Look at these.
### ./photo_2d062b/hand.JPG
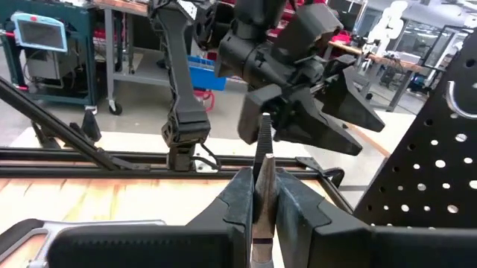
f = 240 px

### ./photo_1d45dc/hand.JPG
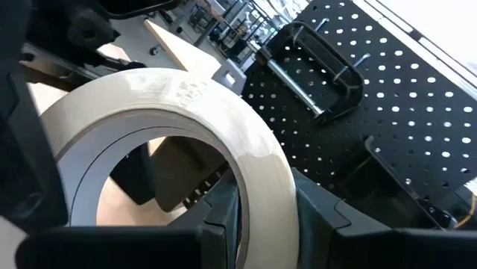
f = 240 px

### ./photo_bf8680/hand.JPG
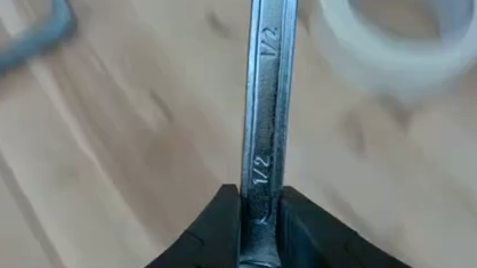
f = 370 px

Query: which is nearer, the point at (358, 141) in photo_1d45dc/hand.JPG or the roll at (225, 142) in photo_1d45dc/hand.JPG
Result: The roll at (225, 142) in photo_1d45dc/hand.JPG.
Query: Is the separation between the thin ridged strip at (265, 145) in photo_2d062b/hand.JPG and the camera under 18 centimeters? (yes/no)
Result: Yes.
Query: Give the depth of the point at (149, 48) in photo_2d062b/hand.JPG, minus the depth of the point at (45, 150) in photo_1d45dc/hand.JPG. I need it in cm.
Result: 314.1 centimeters.
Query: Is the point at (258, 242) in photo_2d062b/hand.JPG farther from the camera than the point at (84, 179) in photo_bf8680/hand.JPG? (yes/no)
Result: No.
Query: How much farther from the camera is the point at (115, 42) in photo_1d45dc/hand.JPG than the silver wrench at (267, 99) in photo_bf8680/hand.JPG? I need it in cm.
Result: 256.7 centimeters.
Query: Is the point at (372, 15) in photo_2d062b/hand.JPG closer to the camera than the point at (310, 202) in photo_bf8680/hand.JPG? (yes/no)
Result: No.
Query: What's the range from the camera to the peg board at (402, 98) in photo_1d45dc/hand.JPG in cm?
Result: 30.4 centimeters.
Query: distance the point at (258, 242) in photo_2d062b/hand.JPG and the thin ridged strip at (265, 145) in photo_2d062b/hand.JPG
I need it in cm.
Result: 3.9 centimeters.
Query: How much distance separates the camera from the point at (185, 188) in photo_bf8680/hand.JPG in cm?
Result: 22.9 centimeters.
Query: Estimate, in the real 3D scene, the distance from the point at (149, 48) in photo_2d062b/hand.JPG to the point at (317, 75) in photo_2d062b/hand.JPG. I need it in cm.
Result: 341.1 centimeters.
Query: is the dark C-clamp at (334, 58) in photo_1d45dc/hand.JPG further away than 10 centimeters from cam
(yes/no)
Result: Yes.
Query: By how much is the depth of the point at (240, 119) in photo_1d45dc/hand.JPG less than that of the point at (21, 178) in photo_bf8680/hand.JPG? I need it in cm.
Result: 13.8 centimeters.
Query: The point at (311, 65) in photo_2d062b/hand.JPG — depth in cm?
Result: 25.9 centimeters.
